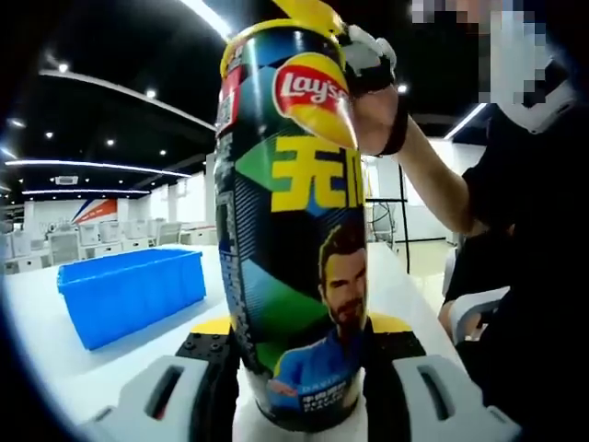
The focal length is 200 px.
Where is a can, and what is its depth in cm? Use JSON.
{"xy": [289, 174], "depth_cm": 5.6}
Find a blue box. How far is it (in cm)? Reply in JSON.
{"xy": [142, 280], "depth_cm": 16.1}
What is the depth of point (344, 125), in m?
0.062
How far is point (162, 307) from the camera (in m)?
0.185
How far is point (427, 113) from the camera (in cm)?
299.1
